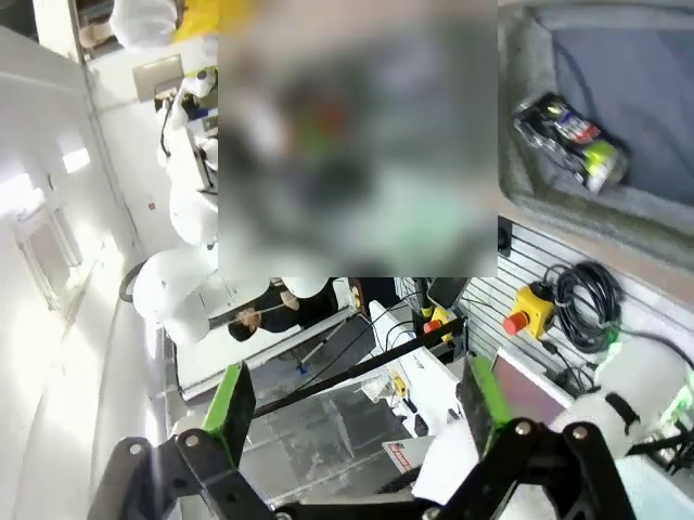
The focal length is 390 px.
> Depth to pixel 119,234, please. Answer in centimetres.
444.3 centimetres
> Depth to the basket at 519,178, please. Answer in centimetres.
40.6 centimetres
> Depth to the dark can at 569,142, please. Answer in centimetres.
33.2 centimetres
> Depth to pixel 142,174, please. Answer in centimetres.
493.9 centimetres
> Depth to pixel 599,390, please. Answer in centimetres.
43.0 centimetres
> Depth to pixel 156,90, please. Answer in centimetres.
469.1 centimetres
